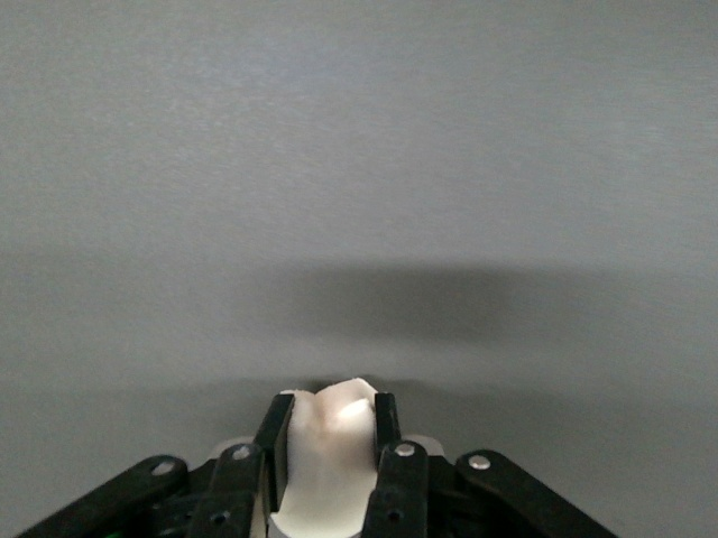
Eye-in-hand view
Q1. please estimate depth for the bun near (327, 464)
I need it in millimeters.
A1. I'd estimate 140 mm.

Q2. Could you estimate how far the surface at (500, 148) is from the camera in millimeters?
A2. That's 170 mm.

Q3. Is it the surface at (513, 483) or the surface at (499, 172) that's farther from the camera?
A3. My answer is the surface at (499, 172).

Q4. Say the depth of the surface at (443, 150). I need it in millimeters.
A4. I'd estimate 170 mm.

Q5. Give the depth of the surface at (385, 179) relative to the camera. I need it in millimeters.
A5. The camera is 171 mm from the surface at (385, 179).

Q6. Kindly provide the distance between the surface at (443, 150) and the surface at (385, 179). I need it in millimeters.
A6. Approximately 25 mm.

Q7. What is the depth value of the surface at (635, 368) in millimeters?
A7. I'd estimate 184 mm.

Q8. What distance is the surface at (441, 49) from the camera at in millimeters?
A8. The depth is 164 mm.

